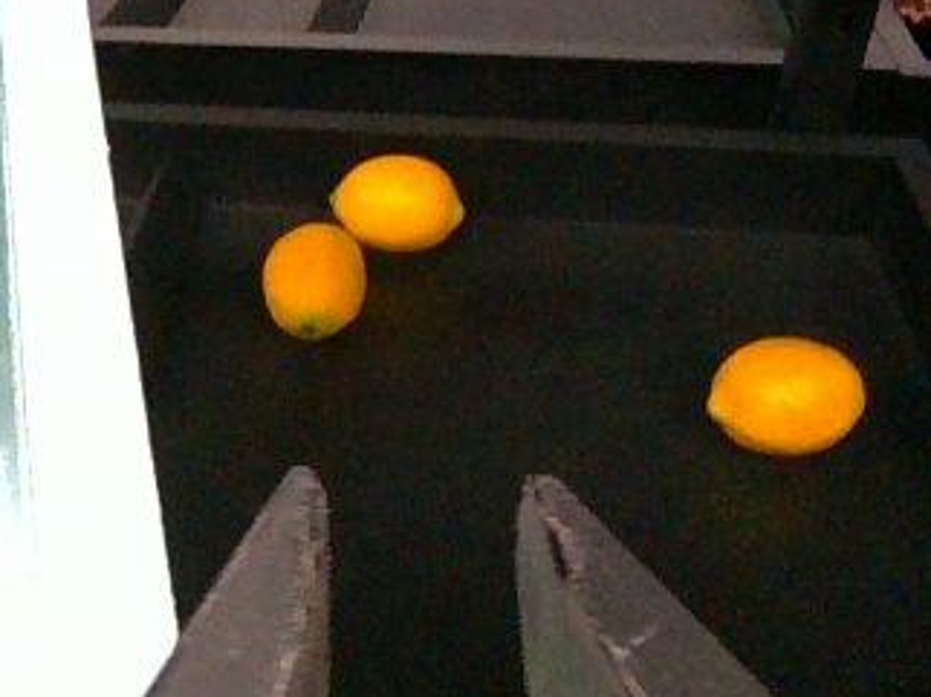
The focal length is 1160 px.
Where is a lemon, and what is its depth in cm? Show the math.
Location: (784, 394)
Endpoints: (706, 397), (865, 397)
Size in the image = 865 - 706 = 159 px
Real size ~ 8.8 cm
Distance from the camera = focal length * real size / size in the image = 1160 * 8.8 / 159 = 64.2 cm
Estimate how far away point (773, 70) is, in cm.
88.1
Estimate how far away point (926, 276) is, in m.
0.74
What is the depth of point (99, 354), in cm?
17.8
